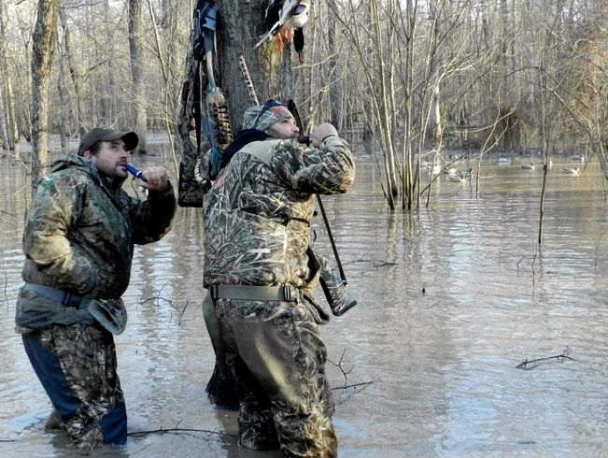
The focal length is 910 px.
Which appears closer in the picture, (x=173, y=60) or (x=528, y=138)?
(x=173, y=60)

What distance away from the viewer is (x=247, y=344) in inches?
167

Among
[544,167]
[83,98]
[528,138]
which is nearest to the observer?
[544,167]

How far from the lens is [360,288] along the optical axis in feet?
29.4

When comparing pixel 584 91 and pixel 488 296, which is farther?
pixel 584 91

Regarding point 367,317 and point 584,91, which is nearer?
point 367,317

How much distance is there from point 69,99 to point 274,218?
3866 cm

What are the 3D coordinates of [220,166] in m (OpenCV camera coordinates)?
(-0.42, -0.31, 4.59)

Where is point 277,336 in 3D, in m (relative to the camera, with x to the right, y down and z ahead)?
(-0.12, 0.50, 4.24)

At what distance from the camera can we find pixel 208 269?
14.4 feet

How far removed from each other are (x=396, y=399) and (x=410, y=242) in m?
7.12

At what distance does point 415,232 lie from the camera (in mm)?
13453

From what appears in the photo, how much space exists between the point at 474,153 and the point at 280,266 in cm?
3249

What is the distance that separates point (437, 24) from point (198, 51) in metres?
10.0

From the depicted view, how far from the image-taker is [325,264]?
4.85m

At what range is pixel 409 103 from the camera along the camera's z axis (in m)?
15.2

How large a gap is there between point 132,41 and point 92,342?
29877mm

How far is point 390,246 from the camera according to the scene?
12.0 m

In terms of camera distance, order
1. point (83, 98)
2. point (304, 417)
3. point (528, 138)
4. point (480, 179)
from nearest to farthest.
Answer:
point (304, 417)
point (480, 179)
point (528, 138)
point (83, 98)

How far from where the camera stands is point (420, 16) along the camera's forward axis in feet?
89.8

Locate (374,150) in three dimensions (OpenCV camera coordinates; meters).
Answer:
(1.35, -1.53, 17.59)

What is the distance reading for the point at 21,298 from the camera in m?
4.58

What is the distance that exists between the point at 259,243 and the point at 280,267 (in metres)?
0.15
